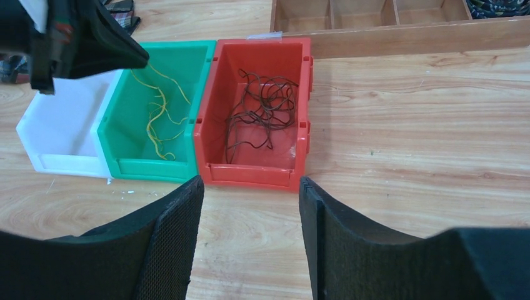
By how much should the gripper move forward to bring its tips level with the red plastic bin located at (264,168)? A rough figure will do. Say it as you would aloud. nine centimetres
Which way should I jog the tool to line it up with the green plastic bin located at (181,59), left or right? left
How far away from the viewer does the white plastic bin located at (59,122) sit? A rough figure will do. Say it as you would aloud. thirty-eight centimetres
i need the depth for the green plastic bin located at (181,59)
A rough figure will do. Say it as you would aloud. thirty-seven centimetres
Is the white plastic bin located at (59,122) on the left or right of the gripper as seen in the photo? left
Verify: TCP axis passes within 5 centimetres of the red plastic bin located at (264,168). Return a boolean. false
